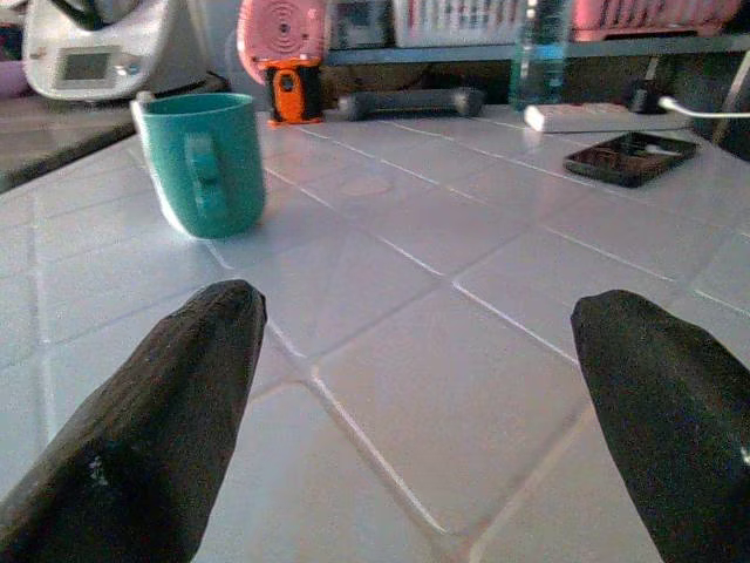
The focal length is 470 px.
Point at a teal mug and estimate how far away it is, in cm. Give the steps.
Pixel: (199, 137)
Edge pixels: (149, 169), (259, 154)
Size in the image = sqrt((259 - 149)**2 + (169 - 154)**2) = 111 px
Real size ~ 7.2 cm
Distance = focal length * real size / size in the image = 470 * 7.2 / 111 = 30.5 cm
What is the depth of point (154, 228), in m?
0.372
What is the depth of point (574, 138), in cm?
53.8
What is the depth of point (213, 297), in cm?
8.7
